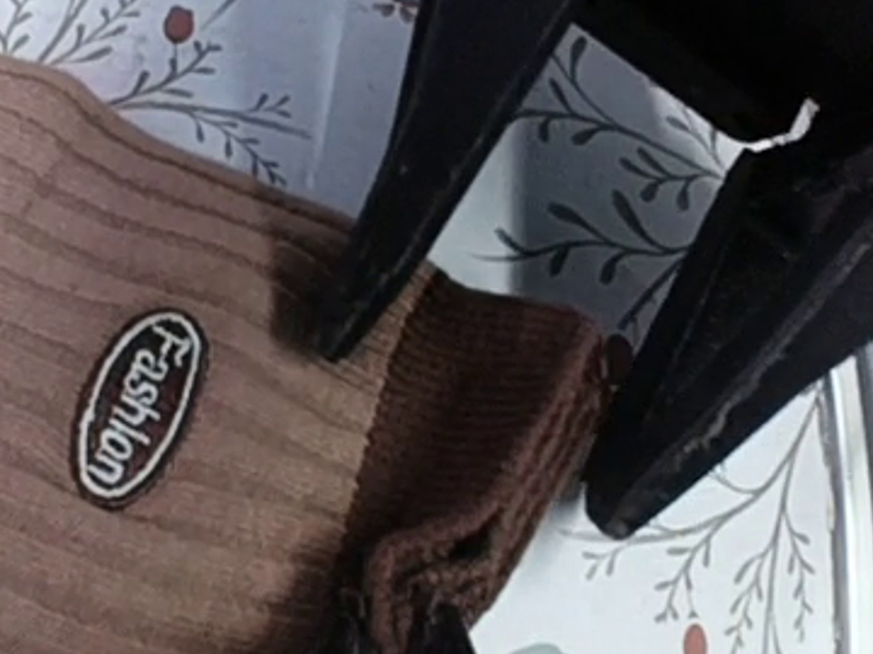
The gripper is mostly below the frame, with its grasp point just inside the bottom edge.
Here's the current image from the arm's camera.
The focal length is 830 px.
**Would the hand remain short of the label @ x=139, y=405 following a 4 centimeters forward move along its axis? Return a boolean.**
false

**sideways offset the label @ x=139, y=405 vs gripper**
left by 3.2 centimeters

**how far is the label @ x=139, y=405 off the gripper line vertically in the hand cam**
up by 2.3 centimeters

